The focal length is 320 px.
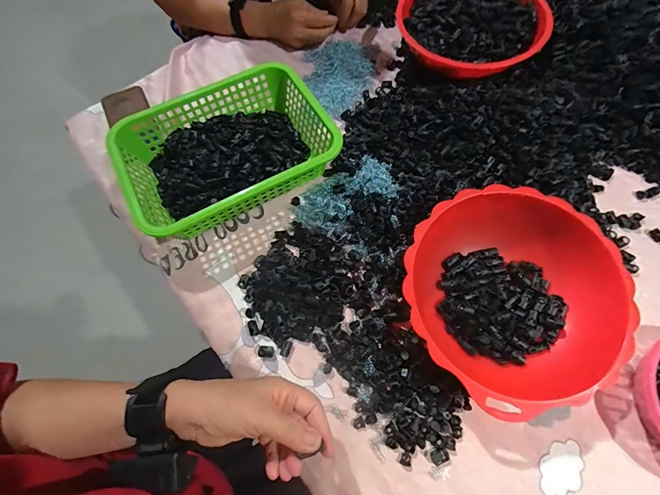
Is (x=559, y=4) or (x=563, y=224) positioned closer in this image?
(x=563, y=224)

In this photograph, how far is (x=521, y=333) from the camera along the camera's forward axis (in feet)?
1.279

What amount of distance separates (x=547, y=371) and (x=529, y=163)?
0.298 meters

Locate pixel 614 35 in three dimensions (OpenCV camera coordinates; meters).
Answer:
(0.460, -0.343, 0.525)

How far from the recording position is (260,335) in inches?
16.69

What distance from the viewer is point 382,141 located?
52.4cm

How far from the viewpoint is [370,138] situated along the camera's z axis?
53.0 cm

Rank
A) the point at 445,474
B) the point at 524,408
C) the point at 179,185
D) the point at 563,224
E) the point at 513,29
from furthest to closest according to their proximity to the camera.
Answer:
the point at 513,29, the point at 179,185, the point at 563,224, the point at 445,474, the point at 524,408

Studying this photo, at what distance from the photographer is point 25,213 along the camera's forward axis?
1.071 metres

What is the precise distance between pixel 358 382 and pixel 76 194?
1166mm

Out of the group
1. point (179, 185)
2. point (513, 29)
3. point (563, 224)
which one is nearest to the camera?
point (563, 224)

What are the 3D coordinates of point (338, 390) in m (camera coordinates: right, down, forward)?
(0.011, 0.177, 0.401)

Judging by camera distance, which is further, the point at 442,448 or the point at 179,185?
the point at 179,185

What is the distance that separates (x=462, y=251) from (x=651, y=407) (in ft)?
0.828

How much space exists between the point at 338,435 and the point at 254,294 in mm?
202

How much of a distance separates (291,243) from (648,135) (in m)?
0.583

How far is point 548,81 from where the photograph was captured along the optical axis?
53.0cm

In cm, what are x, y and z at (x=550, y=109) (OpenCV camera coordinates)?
(33.5, -20.9, 49.2)

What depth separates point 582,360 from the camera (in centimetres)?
36.1

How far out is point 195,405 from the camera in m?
0.294

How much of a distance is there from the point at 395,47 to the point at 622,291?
21.96 inches

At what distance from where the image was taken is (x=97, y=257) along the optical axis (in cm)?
122.0
